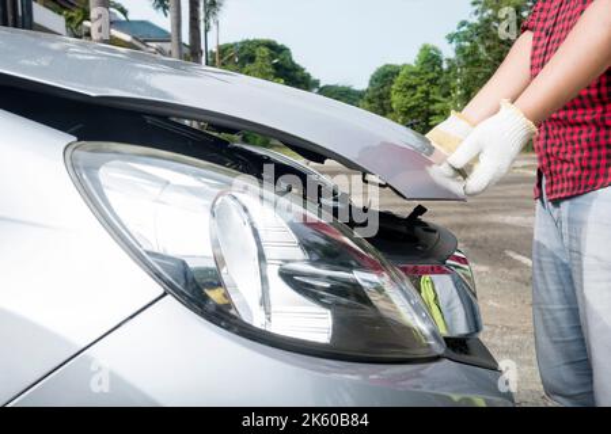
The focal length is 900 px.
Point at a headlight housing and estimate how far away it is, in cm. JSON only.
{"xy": [254, 257], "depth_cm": 132.5}
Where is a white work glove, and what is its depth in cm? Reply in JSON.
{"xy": [492, 148], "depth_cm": 156.9}
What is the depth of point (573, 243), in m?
1.655
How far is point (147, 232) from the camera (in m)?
1.296
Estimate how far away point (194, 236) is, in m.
1.310
